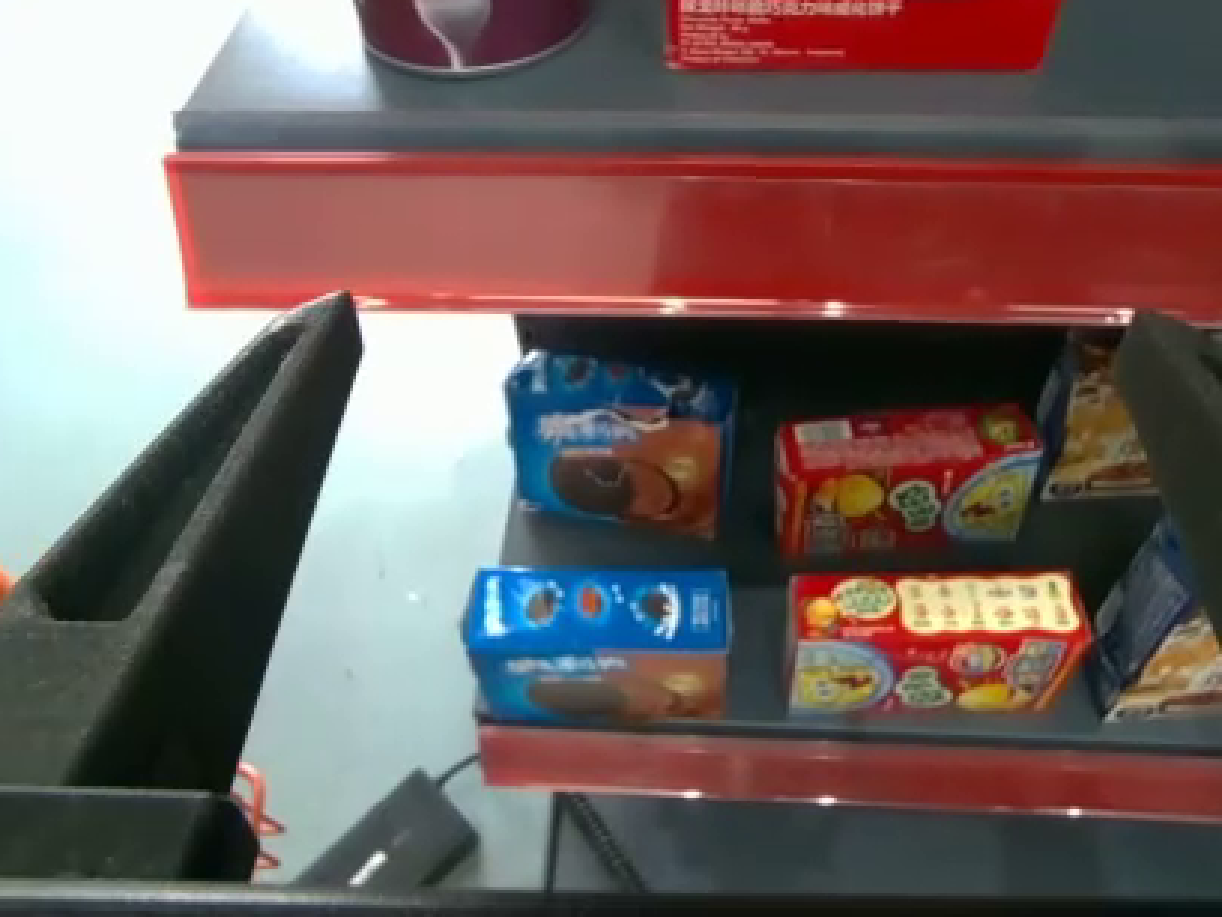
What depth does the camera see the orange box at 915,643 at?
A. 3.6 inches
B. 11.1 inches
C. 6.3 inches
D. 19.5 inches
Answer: D. 19.5 inches
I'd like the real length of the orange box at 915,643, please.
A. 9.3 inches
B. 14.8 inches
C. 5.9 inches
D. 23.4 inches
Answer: C. 5.9 inches
